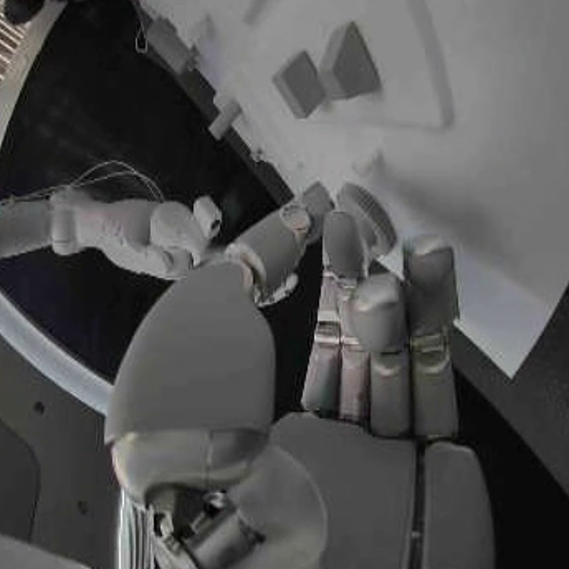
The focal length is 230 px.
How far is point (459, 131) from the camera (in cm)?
5.9
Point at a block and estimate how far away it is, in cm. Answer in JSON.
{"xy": [296, 80], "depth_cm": 8.3}
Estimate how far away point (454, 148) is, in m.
0.07
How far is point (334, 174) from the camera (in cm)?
18.2
